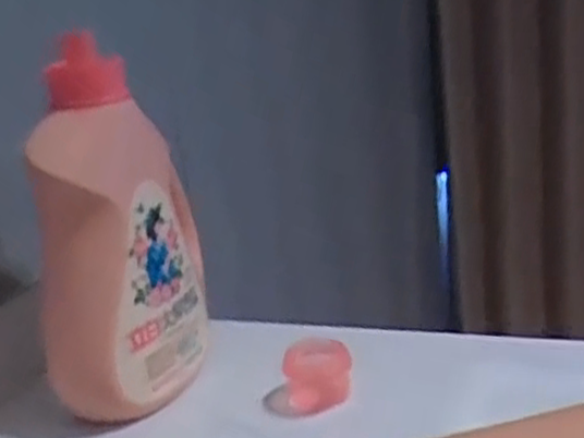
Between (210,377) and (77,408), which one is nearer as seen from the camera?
(77,408)

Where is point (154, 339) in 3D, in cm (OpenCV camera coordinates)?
(-8.5, 7.4, 50.3)

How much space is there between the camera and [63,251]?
18.10 inches

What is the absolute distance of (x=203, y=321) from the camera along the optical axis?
1.814 feet

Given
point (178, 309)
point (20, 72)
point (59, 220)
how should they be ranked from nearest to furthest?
point (59, 220) → point (178, 309) → point (20, 72)

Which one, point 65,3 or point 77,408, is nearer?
point 77,408

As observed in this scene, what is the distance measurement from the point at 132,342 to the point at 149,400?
0.129 ft

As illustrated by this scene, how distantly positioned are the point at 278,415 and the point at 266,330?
146mm

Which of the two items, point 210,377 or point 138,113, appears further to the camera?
point 210,377

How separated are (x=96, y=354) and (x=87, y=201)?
0.09 meters

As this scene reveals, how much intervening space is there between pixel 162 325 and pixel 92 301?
0.05m

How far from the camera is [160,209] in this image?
506 mm

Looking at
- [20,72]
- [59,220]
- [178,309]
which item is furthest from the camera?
[20,72]

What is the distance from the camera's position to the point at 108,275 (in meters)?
0.48

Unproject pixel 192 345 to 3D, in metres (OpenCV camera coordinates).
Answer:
(-0.066, 0.084, 0.539)

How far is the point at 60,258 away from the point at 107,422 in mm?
108

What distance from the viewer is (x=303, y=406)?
0.51 meters

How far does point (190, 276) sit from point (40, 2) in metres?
0.21

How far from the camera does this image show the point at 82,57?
0.46 metres

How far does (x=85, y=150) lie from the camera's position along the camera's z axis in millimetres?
458

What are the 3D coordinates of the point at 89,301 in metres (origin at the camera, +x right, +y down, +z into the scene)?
(-0.117, 0.048, 0.474)

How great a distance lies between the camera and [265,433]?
1.589 ft

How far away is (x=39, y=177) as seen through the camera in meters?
0.46
